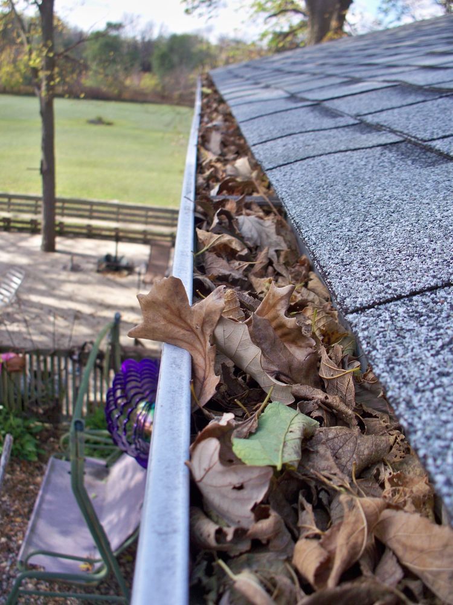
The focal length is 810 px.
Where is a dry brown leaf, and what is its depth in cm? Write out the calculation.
Position in the image: (183, 327)
Endpoints: (156, 281), (216, 385)
Apparent size = √((216 - 156)² + (385 - 281)²) = 120 px
Actual size ≈ 12.1 cm
Distance = focal length · actual size / apparent size = 810 · 12.1 / 120 = 81.7 cm
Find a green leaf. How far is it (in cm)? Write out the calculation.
Position in the image: (275, 437)
Endpoints: (241, 460), (308, 417)
Apparent size = √((308 - 241)² + (460 - 417)²) = 80 px
Actual size ≈ 7.0 cm
Distance = focal length · actual size / apparent size = 810 · 7.0 / 80 = 70.9 cm
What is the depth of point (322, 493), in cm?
71.1
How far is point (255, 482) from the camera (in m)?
0.692
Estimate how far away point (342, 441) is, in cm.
74.7
